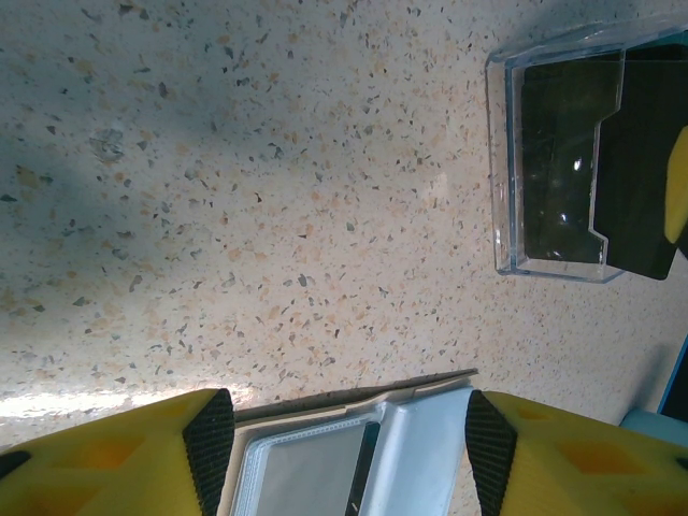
(1) Distance from camera: which is greater, pixel column 5, row 143 or pixel column 624, row 270?
Solution: pixel column 624, row 270
(2) Farther one, pixel column 229, row 199 or pixel column 583, row 385?
Solution: pixel column 583, row 385
(3) Of the two, pixel column 425, row 447 and pixel column 263, row 167, which one is farther back?
Solution: pixel column 425, row 447
(4) How much is the distance from pixel column 229, row 199 to pixel column 624, row 270? Roughly is fine. Don't use digits.
Solution: seventeen centimetres
(5) What is the distance between the camera and pixel column 235, row 317? Roughly is fine. Don't use digits.
Solution: fourteen centimetres
(6) Give me the direct distance from pixel column 235, row 317 to pixel column 263, row 167. Roughly is fine. Don't use digits.
Solution: five centimetres
